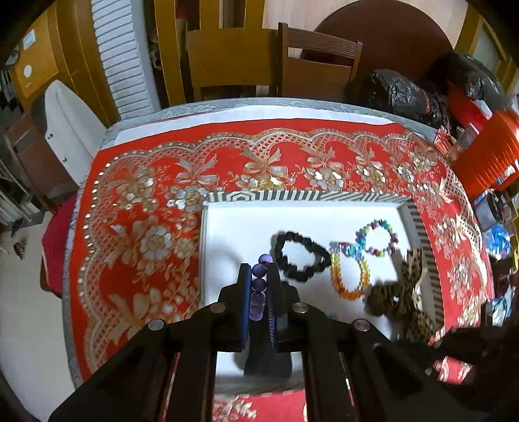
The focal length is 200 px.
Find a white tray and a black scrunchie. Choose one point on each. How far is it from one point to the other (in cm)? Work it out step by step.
White tray: pixel (242, 224), depth ≈ 25.6 cm
Black scrunchie: pixel (291, 271), depth ≈ 22.6 cm
Difference across the image ≈ 8.0 cm
Depth difference = 25.6 - 22.6 = 3.0 cm
Distance = sqrt(difference across the image^2 + depth difference^2) = sqrt(8.0^2 + 3.0^2) = 8.5 cm
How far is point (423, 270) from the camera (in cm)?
20.6
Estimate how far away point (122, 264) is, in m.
0.216
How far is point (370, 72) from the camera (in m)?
0.598
